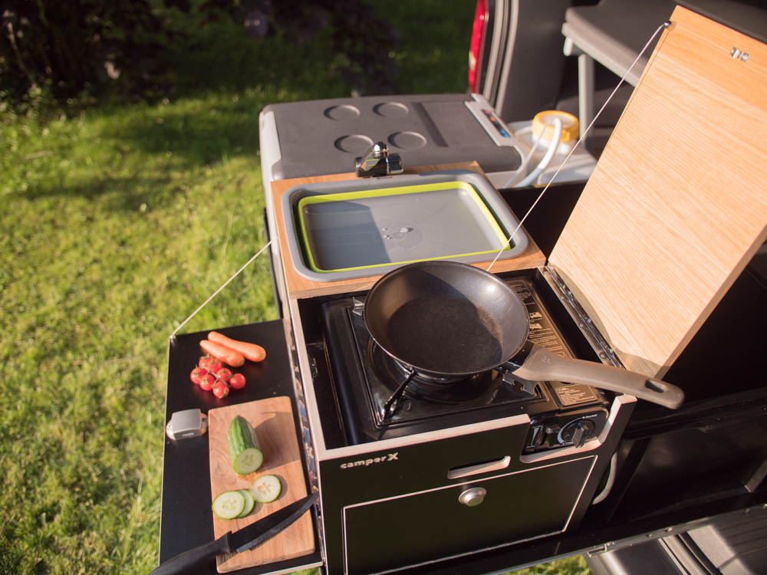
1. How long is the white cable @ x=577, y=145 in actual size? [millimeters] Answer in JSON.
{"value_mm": 422}
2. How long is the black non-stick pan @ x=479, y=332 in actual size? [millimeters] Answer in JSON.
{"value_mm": 391}
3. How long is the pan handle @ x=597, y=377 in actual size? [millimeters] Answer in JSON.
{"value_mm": 176}
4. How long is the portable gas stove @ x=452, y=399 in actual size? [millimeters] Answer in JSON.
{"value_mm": 318}
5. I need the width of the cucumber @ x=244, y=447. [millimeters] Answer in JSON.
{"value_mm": 41}
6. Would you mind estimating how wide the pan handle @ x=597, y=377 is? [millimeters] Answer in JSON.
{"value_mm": 26}
